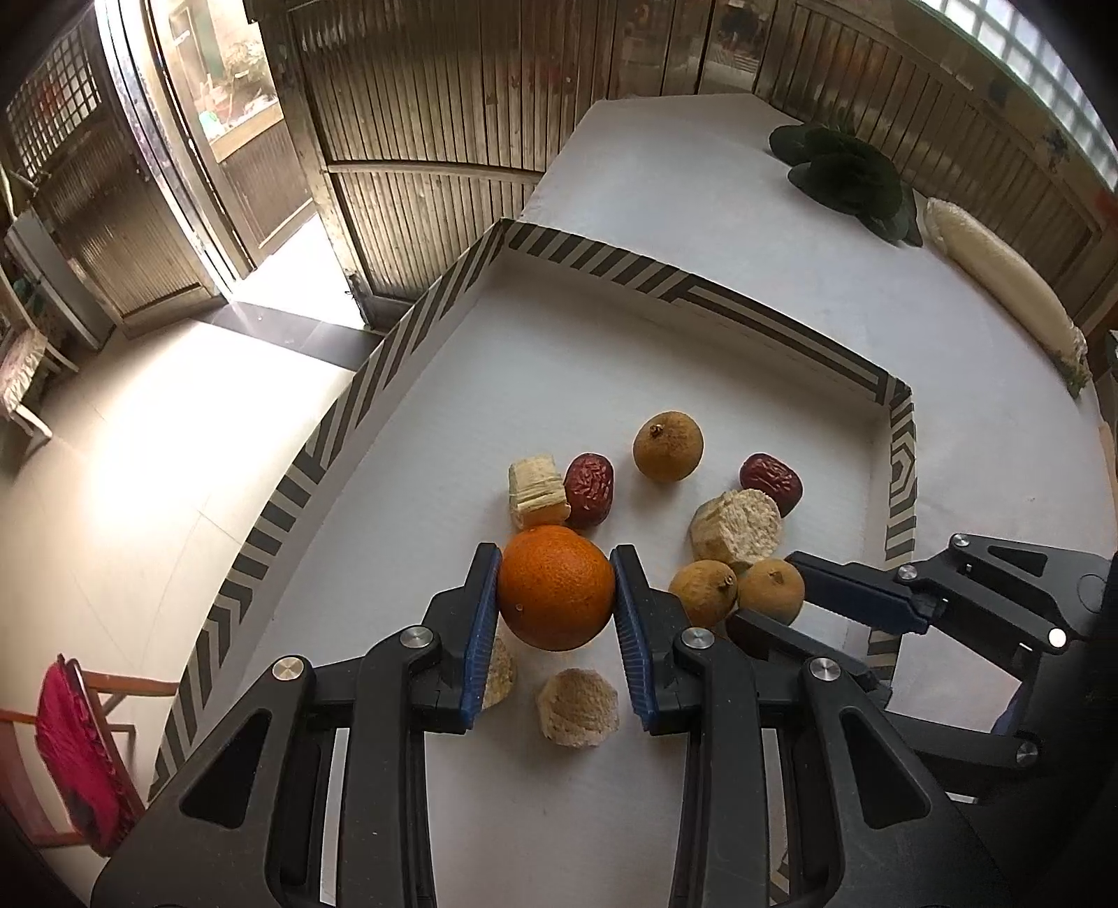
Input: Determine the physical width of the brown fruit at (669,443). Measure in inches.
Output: 1.1 inches.
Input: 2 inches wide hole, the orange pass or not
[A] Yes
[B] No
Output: [A]
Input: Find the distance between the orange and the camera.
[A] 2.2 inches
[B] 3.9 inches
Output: [B]
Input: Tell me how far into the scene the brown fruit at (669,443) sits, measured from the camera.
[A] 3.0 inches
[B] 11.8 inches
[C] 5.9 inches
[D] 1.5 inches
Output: [C]
